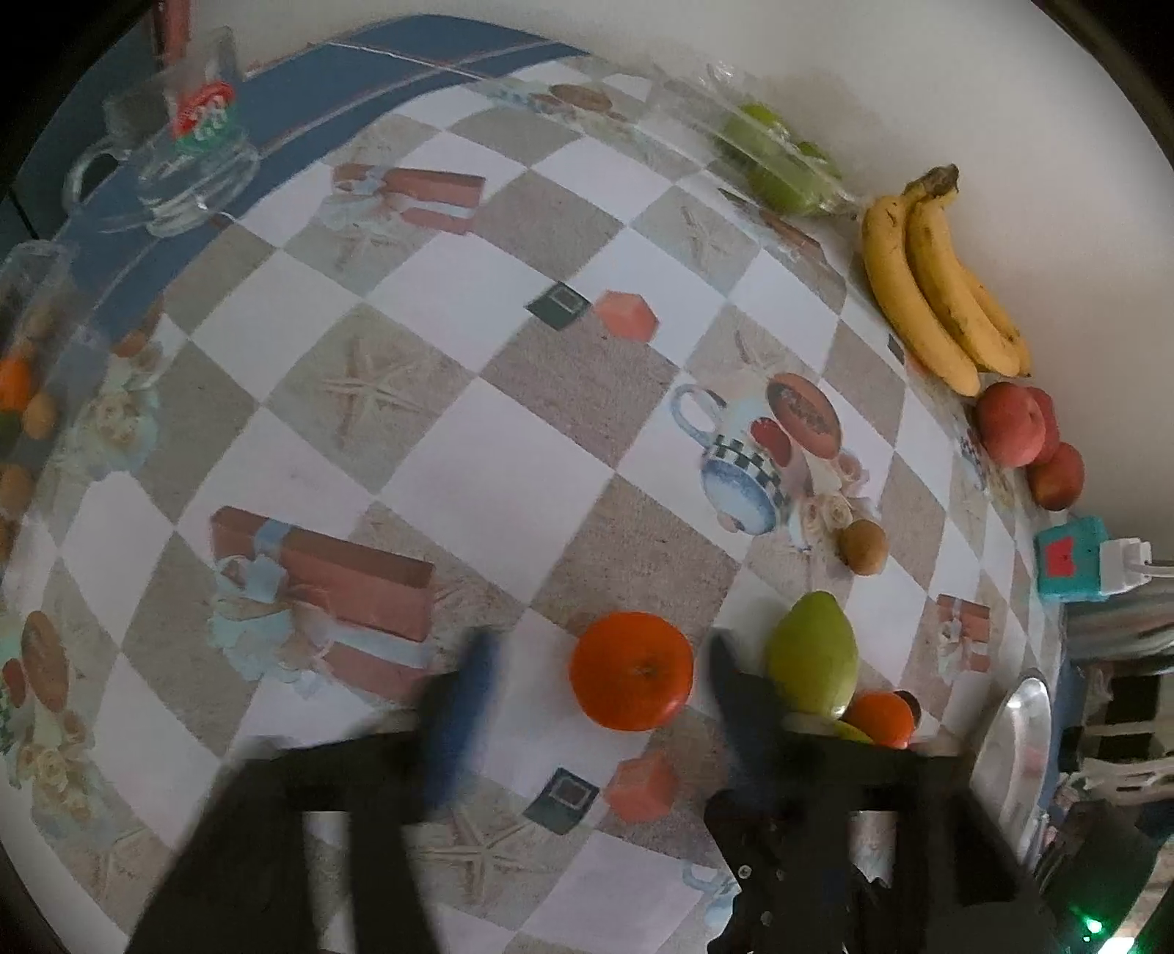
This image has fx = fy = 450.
After a horizontal flip of this frame, like a selfie preview, where would the small brown fruit at [862, 541] appear: left or right?
Answer: Left
Suppose wrapping paper unrolled sideways across the frame reached the orange at [629, 664] first and the small brown fruit at [862, 541] second. Which edge, right or left, did it start at?
Answer: Left
